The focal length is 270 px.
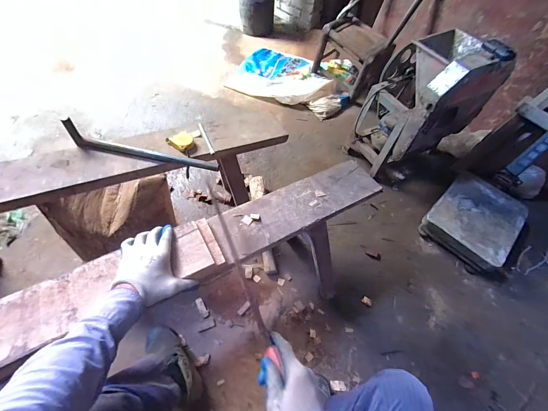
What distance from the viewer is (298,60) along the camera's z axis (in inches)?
75.60

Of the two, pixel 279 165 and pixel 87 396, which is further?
pixel 279 165

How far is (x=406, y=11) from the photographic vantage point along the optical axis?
1454mm

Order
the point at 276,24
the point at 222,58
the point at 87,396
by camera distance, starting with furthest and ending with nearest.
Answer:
the point at 276,24 → the point at 222,58 → the point at 87,396

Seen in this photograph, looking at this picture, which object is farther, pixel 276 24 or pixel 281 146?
pixel 276 24

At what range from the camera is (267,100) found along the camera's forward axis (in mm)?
1707

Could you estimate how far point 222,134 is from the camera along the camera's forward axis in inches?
33.18

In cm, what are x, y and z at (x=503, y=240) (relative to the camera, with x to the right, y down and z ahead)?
(92.3, 14.3, 107.4)

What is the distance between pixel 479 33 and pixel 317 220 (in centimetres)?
144.7

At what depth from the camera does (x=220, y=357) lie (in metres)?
0.88

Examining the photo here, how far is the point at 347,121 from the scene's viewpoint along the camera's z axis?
157.1 centimetres

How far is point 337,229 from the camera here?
4.013ft

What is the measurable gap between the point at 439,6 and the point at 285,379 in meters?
1.83

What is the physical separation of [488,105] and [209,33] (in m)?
1.99

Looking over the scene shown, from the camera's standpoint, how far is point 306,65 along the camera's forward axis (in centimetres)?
185.1

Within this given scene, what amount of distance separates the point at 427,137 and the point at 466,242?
1.767 ft

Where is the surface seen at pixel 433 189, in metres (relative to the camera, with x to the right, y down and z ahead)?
(0.751, -0.078, 1.254)

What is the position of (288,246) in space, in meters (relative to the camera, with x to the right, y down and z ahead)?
(0.060, 0.172, 1.123)

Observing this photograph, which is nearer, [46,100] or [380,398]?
[380,398]

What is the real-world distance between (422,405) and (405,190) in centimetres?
103.8

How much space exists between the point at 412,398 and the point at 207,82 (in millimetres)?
1887

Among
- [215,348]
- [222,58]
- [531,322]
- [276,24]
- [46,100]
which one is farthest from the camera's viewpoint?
[276,24]

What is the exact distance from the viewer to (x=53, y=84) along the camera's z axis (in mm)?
1716
